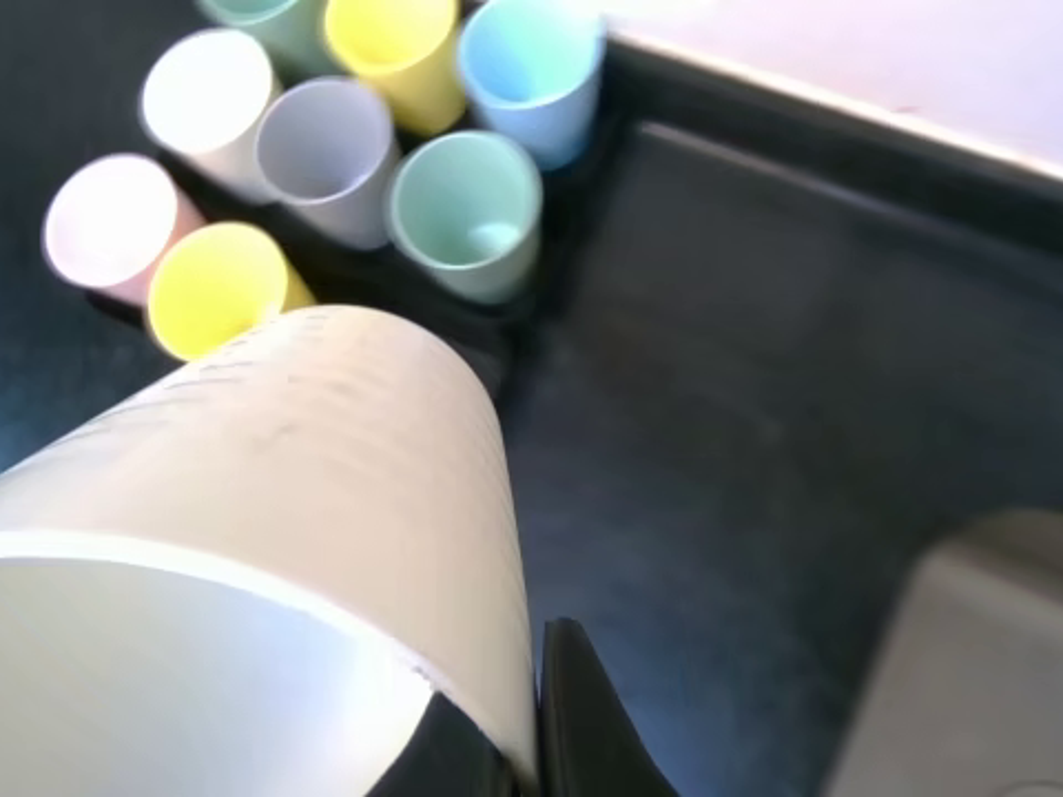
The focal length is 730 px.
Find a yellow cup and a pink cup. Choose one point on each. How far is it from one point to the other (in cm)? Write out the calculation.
Yellow cup: pixel (229, 284), depth: about 37.1 cm
Pink cup: pixel (125, 213), depth: about 38.3 cm
Gap in the image plane: about 7.3 cm
Depth gap = 38.3 - 37.1 = 1.2 cm
Straight-line distance = sqrt(gap in the image plane^2 + depth gap^2) = sqrt(7.3^2 + 1.2^2) = 7.4 cm
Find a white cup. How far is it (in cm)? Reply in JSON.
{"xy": [213, 87], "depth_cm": 40.0}
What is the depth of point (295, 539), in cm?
7.1
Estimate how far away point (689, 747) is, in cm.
36.8
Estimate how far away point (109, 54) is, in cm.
51.9
